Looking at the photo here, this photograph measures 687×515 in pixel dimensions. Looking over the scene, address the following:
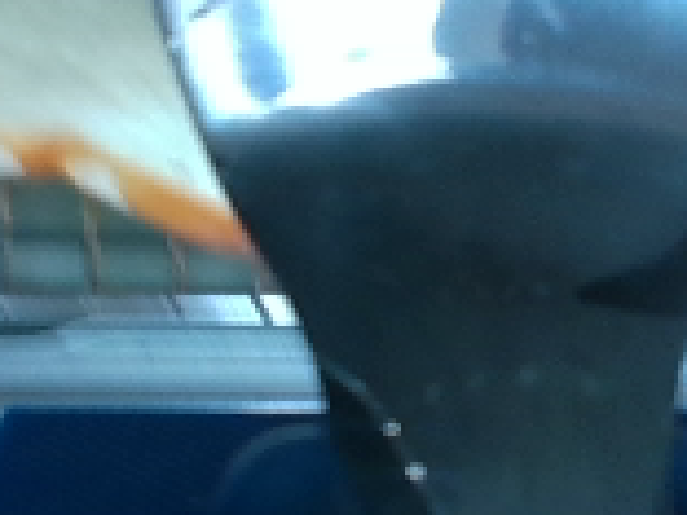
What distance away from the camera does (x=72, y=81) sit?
0.892ft

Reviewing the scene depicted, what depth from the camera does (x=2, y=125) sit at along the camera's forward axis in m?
0.266

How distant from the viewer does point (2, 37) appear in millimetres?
271

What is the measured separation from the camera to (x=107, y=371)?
32.6 centimetres

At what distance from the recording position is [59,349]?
32.1 centimetres

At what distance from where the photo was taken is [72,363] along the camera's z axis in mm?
323

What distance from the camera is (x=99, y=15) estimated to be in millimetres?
277
